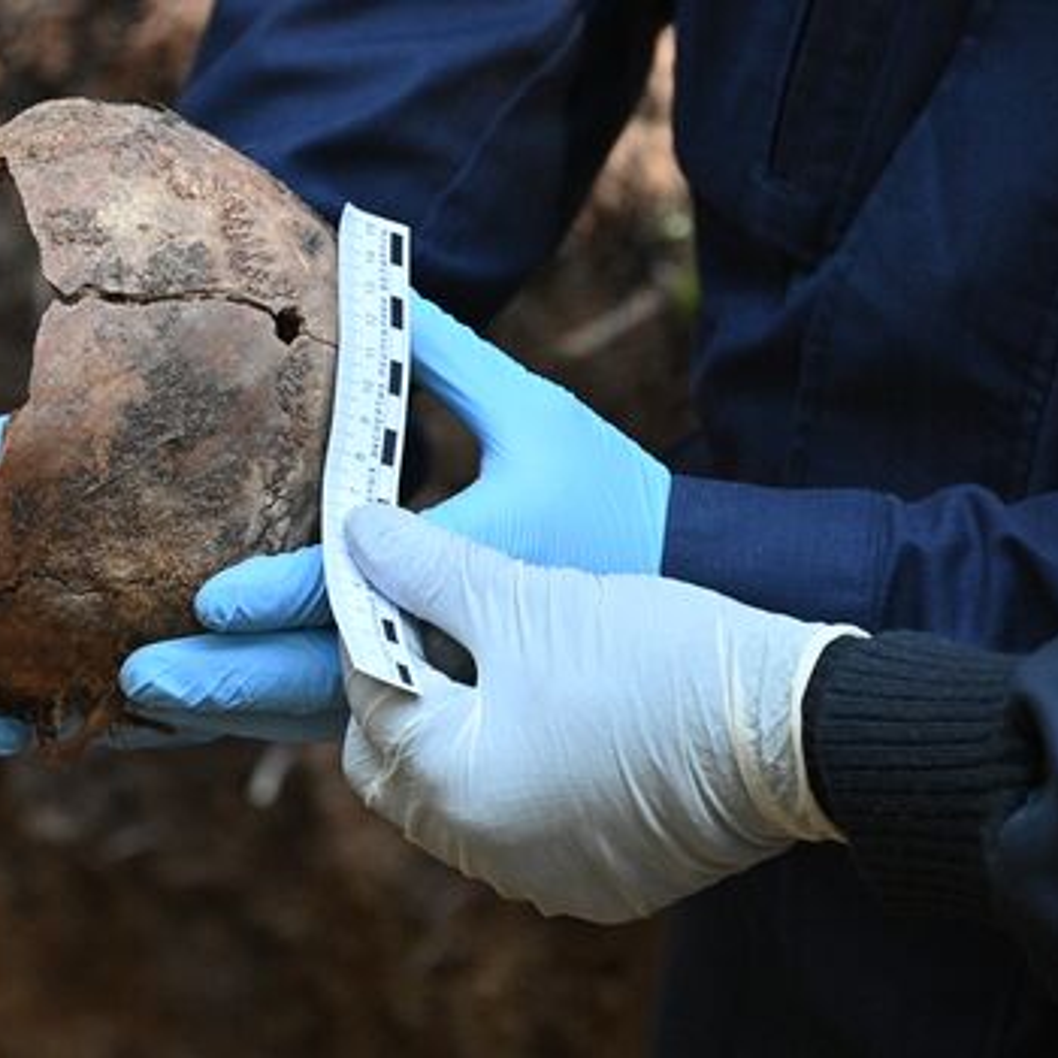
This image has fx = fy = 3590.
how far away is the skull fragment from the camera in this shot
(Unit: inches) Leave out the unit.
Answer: 42
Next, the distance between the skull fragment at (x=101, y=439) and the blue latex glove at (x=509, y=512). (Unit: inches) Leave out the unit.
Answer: 5
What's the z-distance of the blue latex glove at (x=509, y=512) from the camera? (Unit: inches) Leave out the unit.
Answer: 43
